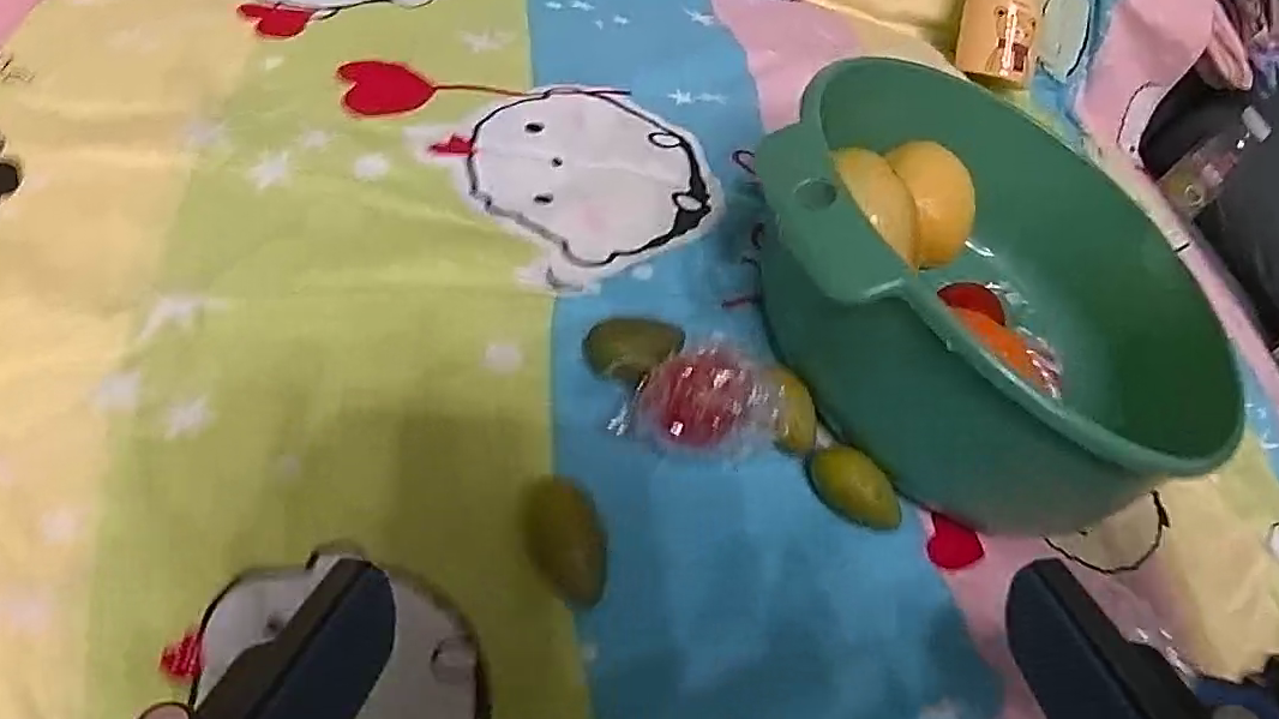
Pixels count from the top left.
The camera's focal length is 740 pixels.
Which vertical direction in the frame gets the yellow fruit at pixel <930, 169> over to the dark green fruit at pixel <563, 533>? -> Down
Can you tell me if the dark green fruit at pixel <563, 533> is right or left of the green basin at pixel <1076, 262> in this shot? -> Left
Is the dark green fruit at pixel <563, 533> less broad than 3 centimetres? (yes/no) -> Yes
